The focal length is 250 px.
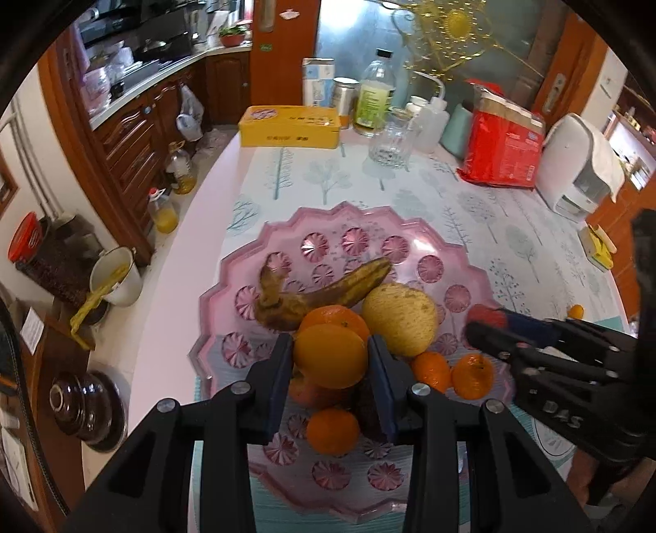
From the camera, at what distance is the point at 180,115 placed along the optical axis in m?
1.053

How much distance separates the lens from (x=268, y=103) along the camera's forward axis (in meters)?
0.496

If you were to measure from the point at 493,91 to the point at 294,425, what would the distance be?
2.025ft

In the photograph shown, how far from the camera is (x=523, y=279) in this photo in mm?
325

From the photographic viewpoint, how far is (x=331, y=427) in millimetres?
152

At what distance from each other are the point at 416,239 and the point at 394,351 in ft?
0.398

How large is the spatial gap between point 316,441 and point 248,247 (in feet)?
0.544

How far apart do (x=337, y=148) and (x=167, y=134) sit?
4.260 ft

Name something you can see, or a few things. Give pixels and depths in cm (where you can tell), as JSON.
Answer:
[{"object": "white appliance", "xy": [577, 169]}, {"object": "glass jar", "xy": [390, 141]}, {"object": "brown banana", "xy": [328, 287]}, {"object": "yellow tin", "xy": [289, 125], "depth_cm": 38.1}, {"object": "yellow pear", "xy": [399, 320], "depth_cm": 18.8}, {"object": "red package", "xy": [501, 151], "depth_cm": 37.5}]

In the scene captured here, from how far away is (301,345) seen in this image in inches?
4.37

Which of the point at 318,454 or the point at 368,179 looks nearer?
the point at 318,454

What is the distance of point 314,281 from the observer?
0.819 feet

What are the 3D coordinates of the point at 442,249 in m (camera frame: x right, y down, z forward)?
(0.121, -0.029, 0.242)

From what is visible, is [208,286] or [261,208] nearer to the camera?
[208,286]

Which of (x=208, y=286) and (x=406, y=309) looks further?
(x=208, y=286)

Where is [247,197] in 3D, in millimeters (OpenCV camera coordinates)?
(-112, -115, 334)

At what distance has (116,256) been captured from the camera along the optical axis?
0.875 m

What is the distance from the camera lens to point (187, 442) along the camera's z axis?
0.060 meters
